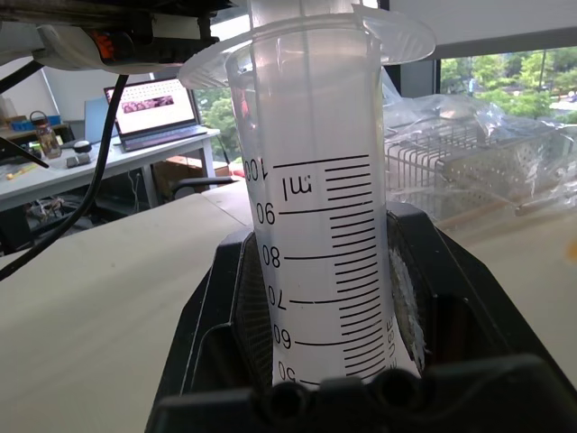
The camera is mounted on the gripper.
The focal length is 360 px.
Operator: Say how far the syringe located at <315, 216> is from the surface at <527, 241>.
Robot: 34.2 centimeters
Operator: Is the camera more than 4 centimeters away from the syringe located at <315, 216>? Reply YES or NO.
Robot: YES
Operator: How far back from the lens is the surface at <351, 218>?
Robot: 7.7 centimeters
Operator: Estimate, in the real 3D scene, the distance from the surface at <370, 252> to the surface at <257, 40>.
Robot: 5.1 centimeters
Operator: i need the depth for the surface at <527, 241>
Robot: 33.4 centimeters
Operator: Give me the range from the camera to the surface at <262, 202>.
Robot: 8.1 centimeters
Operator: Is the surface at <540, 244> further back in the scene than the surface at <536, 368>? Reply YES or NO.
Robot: YES
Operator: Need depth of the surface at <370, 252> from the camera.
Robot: 8.0 centimeters
